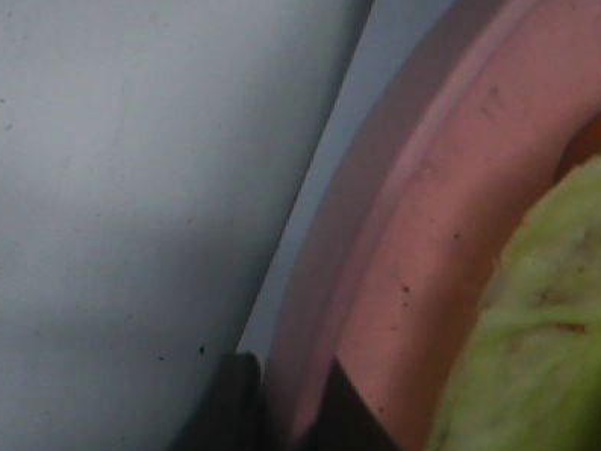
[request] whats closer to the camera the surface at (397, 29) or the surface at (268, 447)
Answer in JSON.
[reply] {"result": "surface at (268, 447)"}
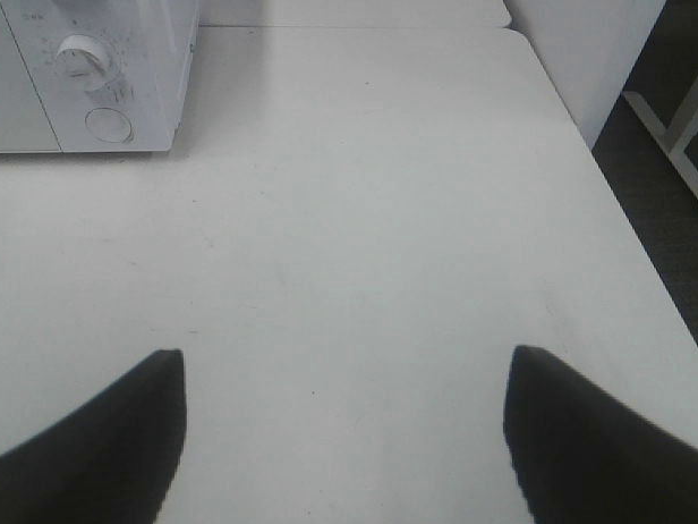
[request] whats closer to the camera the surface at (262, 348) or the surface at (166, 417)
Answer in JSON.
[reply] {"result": "surface at (166, 417)"}
